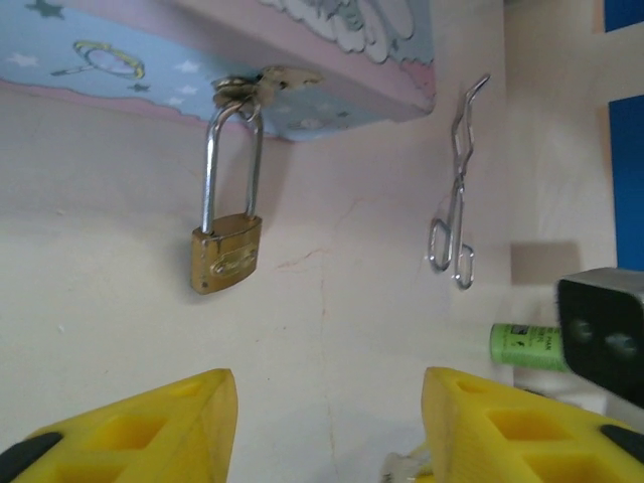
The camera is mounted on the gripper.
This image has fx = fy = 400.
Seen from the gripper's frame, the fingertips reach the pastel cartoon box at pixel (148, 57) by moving five centimetres to the left, seven centimetres up and four centimetres forward.
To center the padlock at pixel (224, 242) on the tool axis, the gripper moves four centimetres to the left and one centimetre up.
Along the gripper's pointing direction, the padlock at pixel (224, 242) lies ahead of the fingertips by six centimetres.
